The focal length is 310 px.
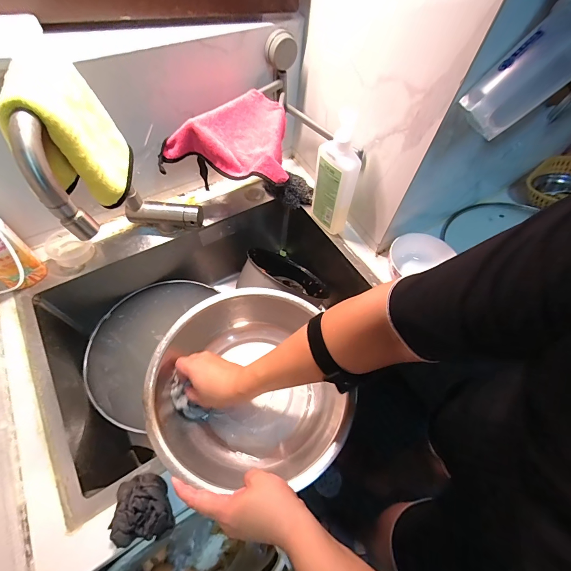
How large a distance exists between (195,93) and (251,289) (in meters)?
0.372

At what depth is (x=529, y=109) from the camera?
35.9 centimetres

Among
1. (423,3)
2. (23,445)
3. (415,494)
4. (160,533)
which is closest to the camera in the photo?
(160,533)

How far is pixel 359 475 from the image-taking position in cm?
106.0

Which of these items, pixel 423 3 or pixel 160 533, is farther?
pixel 423 3

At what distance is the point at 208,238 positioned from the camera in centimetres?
70.2

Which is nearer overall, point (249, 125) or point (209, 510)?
point (209, 510)

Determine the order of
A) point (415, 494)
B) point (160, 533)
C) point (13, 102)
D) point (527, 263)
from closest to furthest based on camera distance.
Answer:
1. point (527, 263)
2. point (13, 102)
3. point (160, 533)
4. point (415, 494)

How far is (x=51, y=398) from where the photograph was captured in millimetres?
470

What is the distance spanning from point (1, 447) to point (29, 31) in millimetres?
579

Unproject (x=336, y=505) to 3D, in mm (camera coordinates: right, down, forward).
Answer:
(169, 721, 1015)

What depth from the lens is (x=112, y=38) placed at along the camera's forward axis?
48.1 cm

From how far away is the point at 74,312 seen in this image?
0.643 meters

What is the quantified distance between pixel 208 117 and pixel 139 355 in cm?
47.5

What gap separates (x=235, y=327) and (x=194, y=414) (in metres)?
0.142

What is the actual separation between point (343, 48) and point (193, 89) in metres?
0.464

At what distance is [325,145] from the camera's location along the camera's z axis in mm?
526

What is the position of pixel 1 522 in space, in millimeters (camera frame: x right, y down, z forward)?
(-342, 286, 372)

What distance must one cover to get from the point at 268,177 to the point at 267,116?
0.516 feet

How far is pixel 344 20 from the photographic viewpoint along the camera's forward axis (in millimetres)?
675

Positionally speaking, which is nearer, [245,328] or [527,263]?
[527,263]

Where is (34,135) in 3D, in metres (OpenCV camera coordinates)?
(-0.234, -0.139, 0.287)

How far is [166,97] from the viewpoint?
54.0 centimetres
